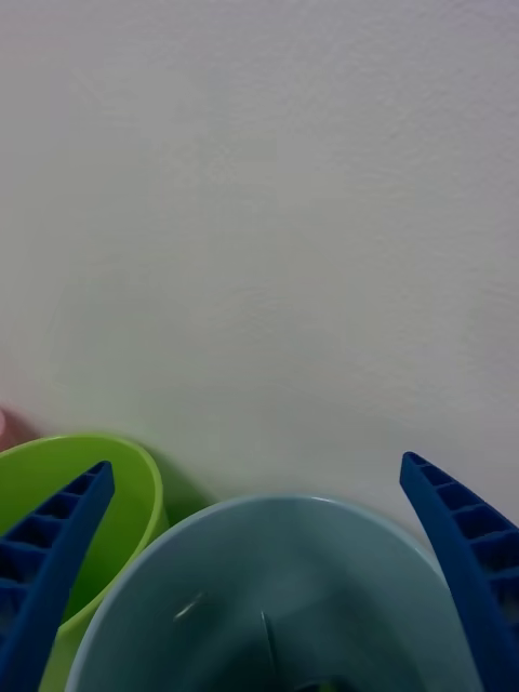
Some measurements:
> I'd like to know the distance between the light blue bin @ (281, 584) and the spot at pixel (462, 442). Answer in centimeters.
13.9 cm
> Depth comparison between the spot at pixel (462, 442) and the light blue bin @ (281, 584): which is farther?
the light blue bin @ (281, 584)
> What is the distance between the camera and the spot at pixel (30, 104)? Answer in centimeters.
22.0 cm
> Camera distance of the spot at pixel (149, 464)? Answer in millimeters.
278 mm
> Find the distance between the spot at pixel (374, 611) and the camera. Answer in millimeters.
234 mm
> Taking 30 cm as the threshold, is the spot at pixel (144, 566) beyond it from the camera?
no
